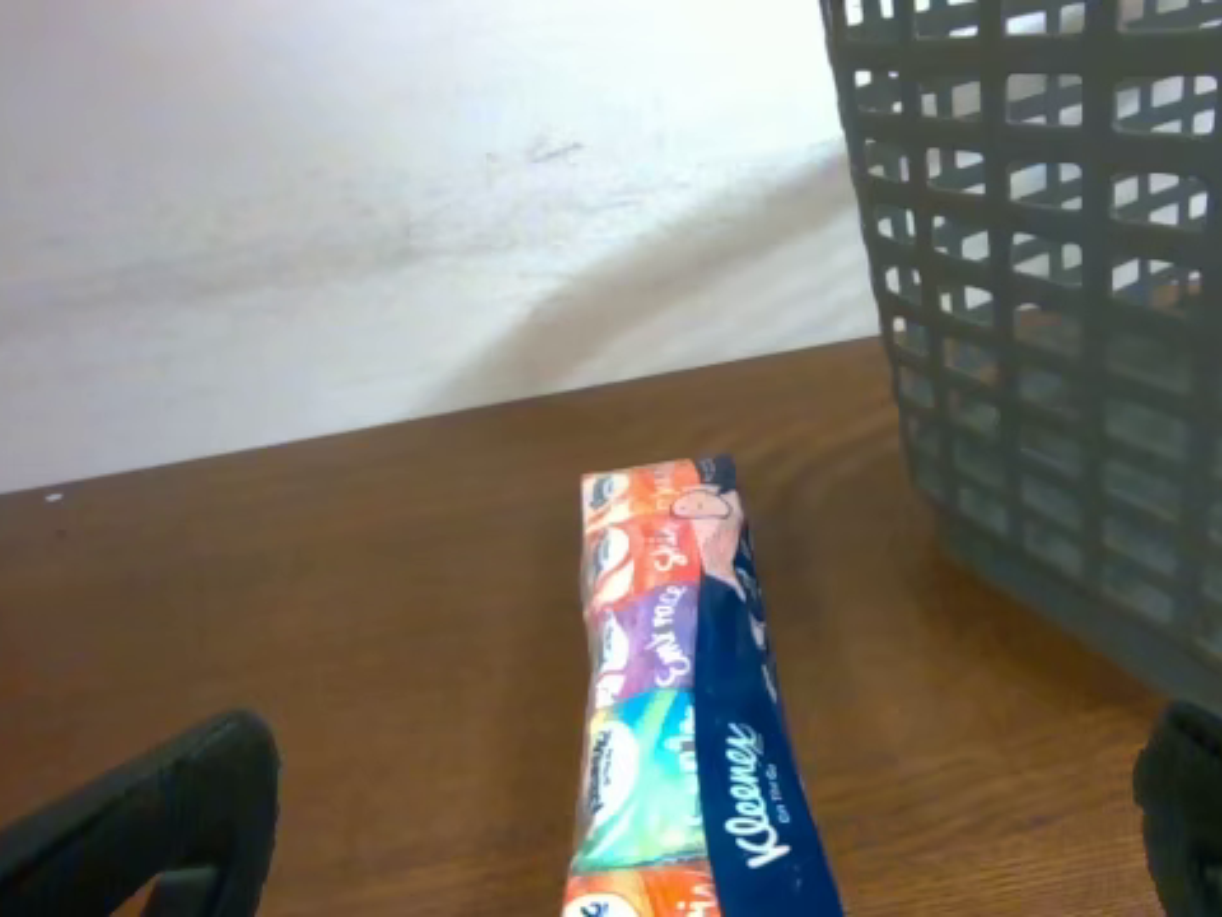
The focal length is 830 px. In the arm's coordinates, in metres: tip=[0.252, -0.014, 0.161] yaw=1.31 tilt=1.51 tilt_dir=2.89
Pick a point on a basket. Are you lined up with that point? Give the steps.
Basket: at (1179, 480)
Spot straight below the gripper: below the picture
Gap right in the picture ≈ 0.124 m
Gap up in the picture ≈ 0.142 m
Picture right, in the arm's axes = (cos(yaw), sin(yaw)) = (cos(1.31), sin(1.31)) = (0.258, 0.966)
Picture up, in the arm's axes = (-sin(yaw), cos(yaw)) = (-0.966, 0.258)
Move = gap right × picture right + gap up × picture up = 0.124 × (0.258, 0.966) + 0.142 × (-0.966, 0.258) = (-0.105, 0.156) m
Goal = tip + move = (0.252, -0.014) + (-0.105, 0.156) = (0.147, 0.142) m
Length of the move = √((-0.105)² + 0.156²) = 0.188 m
Lined up (within 0.02 m)? 0.188 ≥ 0.02, so no
